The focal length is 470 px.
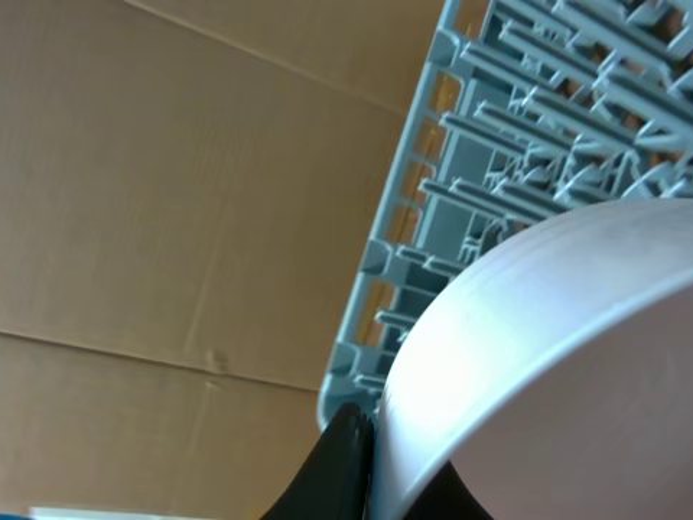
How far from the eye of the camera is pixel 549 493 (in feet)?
0.412

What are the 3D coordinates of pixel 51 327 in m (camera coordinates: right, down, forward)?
(-0.333, 0.076, 0.543)

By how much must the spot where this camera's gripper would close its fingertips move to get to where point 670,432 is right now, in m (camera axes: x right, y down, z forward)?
(0.084, 0.013, 0.026)

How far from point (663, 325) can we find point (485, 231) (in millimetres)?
286

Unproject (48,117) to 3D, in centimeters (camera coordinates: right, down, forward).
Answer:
(-31.3, -15.0, 50.5)

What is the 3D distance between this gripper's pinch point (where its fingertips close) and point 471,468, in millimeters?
42

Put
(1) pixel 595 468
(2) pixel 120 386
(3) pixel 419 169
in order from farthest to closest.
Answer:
(2) pixel 120 386 → (3) pixel 419 169 → (1) pixel 595 468

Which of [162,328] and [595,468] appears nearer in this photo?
[595,468]

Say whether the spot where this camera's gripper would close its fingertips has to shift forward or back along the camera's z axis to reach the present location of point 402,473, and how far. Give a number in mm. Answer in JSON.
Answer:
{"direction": "back", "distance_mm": 31}

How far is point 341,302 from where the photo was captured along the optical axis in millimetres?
620

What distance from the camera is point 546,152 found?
349 millimetres

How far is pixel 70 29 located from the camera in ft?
1.629

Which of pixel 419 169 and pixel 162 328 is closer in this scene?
pixel 419 169

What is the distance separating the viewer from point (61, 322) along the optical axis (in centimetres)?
54.4

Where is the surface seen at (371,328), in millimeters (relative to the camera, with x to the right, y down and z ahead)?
(23, 62, 422)

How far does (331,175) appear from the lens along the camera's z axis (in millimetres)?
589

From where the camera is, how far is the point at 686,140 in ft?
0.762

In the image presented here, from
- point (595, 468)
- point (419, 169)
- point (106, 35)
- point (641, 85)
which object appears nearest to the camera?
point (595, 468)

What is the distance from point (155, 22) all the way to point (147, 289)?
0.296 metres

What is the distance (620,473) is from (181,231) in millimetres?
518

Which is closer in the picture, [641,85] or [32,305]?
[641,85]

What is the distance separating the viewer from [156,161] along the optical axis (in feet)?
1.767

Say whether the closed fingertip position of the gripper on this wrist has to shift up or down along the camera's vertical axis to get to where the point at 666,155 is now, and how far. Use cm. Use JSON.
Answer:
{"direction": "up", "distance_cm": 9.4}

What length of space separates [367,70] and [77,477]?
608 mm

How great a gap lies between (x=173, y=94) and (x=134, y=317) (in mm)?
260

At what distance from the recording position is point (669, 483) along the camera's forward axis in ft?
0.400

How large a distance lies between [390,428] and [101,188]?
0.541m
